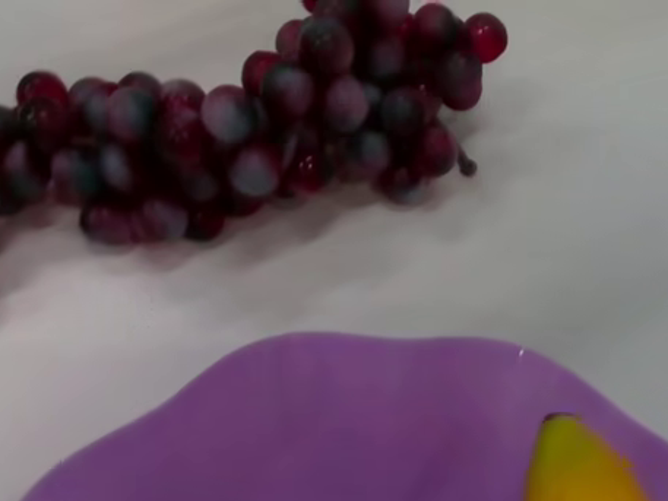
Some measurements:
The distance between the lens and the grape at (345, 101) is 0.30 m.
